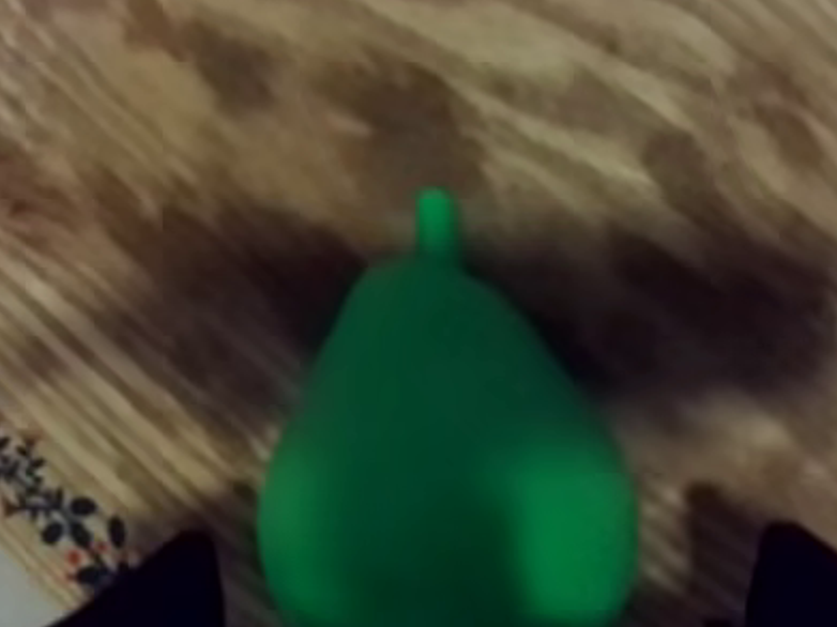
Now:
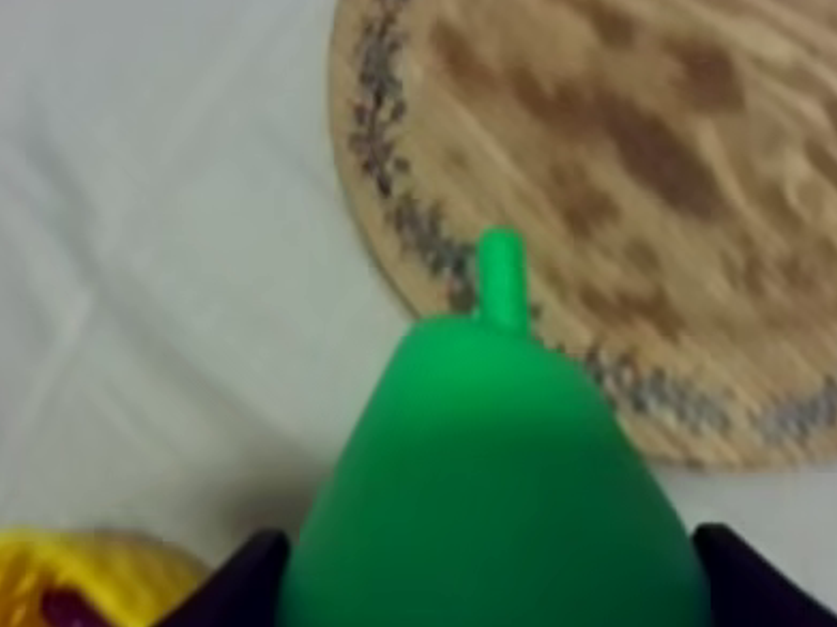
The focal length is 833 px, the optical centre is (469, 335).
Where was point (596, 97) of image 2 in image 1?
[222, 204]
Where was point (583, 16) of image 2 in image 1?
[188, 58]
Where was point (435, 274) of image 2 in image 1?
[60, 534]
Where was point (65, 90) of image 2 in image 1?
out of view
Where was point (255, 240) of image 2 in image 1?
out of view
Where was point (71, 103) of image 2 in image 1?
out of view
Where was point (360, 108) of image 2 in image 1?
out of view
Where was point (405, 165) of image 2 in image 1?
out of view
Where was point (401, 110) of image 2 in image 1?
out of view
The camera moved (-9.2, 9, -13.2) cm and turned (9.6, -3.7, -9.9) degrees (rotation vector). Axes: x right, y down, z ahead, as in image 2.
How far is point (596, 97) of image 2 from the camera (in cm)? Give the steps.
Match in image 1: (222, 204)
Lens distortion: too large to triangulate
Depth by eye ≈ 32.0 cm
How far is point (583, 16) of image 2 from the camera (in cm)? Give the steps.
Match in image 1: (188, 58)
Lens distortion: too large to triangulate
Depth by eye ≈ 32.1 cm
